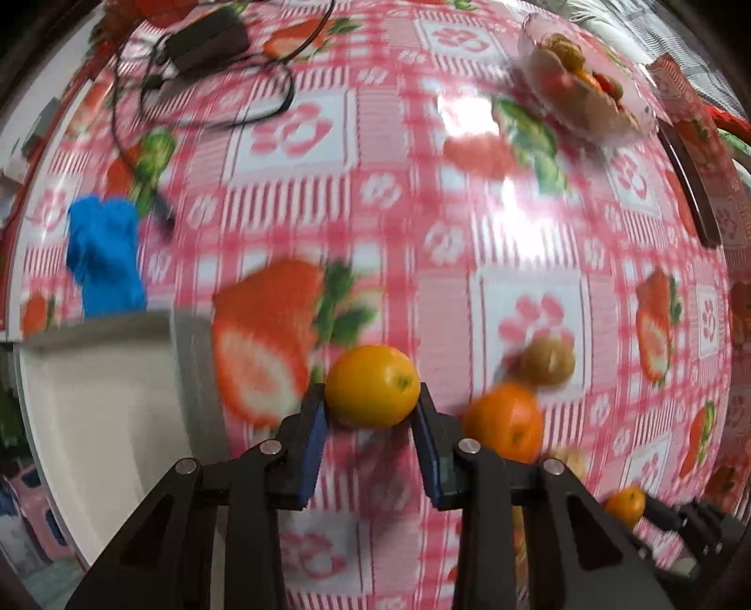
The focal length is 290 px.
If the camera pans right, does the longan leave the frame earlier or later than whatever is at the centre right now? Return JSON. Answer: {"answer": "later"}
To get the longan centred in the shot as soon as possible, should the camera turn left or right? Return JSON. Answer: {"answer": "right"}
